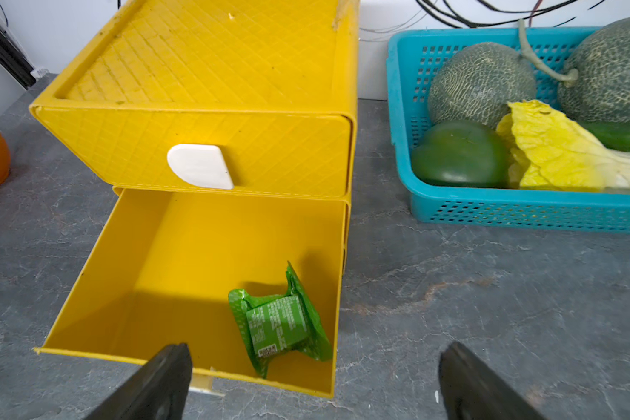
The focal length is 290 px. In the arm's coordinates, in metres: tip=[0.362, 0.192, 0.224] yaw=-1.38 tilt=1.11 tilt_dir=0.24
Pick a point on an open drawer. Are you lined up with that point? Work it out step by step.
Open drawer: at (179, 258)
Spot straight below the gripper: (337, 399)
Offset right in the image ~ -0.137 m
Offset up in the image ~ 0.096 m
Image right, in the arm's axes = (cos(yaw), sin(yaw)) = (cos(-1.38), sin(-1.38)) = (0.190, -0.982)
Image up, in the arm's axes = (-sin(yaw), cos(yaw)) = (0.982, 0.190)
Move = offset right * image right + offset up * image up = -0.137 * (0.190, -0.982) + 0.096 * (0.982, 0.190) = (0.068, 0.153) m
Goal = tip + move = (0.362, 0.192) + (0.068, 0.153) = (0.430, 0.345) m
Distance to move = sqrt(0.068**2 + 0.153**2) = 0.167 m
Lined up (within 0.02 m)? 0.167 >= 0.02, so no
